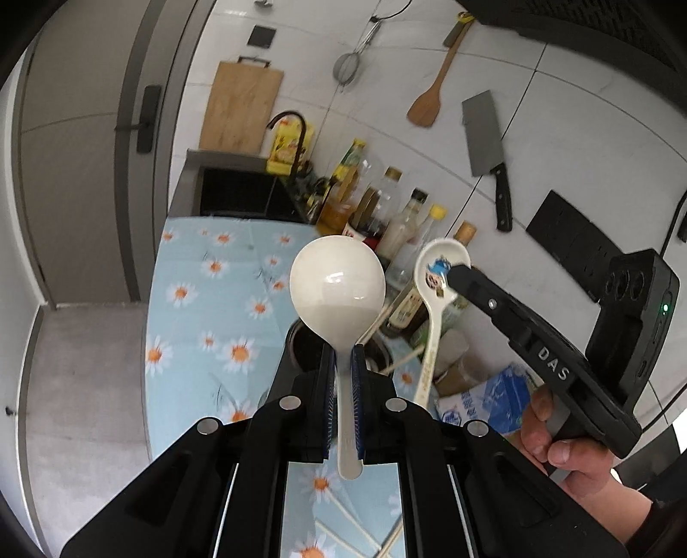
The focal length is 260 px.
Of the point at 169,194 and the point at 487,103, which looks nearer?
the point at 487,103

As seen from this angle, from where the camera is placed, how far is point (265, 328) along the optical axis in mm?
421

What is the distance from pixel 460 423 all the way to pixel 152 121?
4.195 feet

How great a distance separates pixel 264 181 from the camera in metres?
0.964

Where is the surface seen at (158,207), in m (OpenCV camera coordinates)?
(-0.813, -0.347, 0.910)

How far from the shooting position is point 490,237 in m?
0.422

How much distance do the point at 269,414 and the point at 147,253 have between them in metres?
1.357

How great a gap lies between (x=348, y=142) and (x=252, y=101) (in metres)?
0.410

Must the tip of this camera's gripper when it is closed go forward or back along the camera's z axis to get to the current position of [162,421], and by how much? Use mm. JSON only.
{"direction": "forward", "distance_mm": 110}

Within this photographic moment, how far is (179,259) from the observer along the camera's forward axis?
0.454m

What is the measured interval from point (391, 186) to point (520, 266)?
12.62 inches

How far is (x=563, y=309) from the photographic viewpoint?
30.7 cm

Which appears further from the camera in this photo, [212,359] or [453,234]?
[453,234]

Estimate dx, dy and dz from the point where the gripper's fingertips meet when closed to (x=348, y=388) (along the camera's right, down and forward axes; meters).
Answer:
(0.002, 0.014, -0.009)

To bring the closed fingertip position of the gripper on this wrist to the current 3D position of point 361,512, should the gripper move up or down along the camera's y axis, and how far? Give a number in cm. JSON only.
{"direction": "down", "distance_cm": 25.2}

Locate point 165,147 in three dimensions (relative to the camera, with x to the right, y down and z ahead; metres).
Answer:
(-0.700, -0.545, 0.754)

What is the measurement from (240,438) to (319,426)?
0.026 meters

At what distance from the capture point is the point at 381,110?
65.2 cm

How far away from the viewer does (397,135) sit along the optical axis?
1.990 ft

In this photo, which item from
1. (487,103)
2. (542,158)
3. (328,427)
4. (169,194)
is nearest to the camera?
(328,427)

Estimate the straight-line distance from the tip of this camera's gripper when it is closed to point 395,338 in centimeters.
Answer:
40.3

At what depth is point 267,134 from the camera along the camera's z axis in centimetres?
89.5

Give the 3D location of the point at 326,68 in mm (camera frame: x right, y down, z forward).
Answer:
(-75, -858, 781)

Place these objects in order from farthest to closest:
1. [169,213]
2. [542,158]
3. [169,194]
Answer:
[169,194] > [169,213] > [542,158]

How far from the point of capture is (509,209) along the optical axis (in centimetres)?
37.4

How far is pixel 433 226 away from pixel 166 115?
1.004 metres
